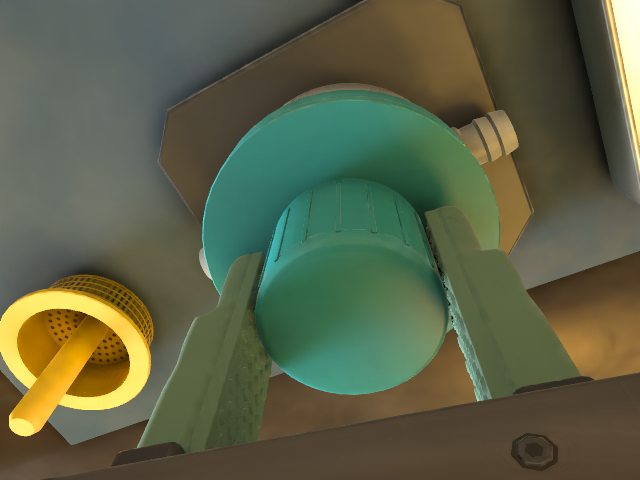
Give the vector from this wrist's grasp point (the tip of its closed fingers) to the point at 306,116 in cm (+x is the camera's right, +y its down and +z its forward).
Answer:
(-1.3, -4.0, -1.3)

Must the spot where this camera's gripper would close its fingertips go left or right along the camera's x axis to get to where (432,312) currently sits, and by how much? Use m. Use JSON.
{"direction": "right", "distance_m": 0.018}

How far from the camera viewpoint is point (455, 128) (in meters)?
0.18

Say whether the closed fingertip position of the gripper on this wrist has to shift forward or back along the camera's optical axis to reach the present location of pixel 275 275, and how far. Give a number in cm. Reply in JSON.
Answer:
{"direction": "back", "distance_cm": 3.4}

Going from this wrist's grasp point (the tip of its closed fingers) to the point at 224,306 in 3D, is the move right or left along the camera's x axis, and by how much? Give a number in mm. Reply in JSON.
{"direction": "left", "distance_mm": 33}

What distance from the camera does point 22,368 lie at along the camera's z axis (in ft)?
0.79

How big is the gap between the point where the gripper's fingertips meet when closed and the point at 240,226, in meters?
0.04

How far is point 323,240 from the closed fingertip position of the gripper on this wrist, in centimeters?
4.0

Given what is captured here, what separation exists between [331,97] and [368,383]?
79 millimetres

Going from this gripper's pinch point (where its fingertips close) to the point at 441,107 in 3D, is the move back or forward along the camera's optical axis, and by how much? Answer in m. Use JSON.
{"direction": "forward", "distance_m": 0.037}

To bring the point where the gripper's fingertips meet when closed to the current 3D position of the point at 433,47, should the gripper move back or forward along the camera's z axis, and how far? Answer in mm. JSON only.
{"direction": "forward", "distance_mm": 28}

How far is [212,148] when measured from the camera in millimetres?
200

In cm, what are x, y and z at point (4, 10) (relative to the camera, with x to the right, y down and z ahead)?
(-12.1, -8.8, 19.3)

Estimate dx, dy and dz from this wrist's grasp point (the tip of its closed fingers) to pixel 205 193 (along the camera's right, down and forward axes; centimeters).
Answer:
(-5.7, -2.5, 5.7)

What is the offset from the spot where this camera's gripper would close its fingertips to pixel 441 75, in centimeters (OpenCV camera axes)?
(3.5, -6.6, 3.2)

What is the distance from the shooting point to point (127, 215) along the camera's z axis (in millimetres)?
230

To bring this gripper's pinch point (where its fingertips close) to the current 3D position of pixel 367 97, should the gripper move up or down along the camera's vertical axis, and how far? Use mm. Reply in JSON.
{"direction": "up", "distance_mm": 46}

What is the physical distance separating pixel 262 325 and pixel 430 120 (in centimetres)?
7.2

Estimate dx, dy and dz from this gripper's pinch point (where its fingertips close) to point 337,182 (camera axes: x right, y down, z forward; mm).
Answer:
(-4, -23, -8)

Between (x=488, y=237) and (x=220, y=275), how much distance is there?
86 mm
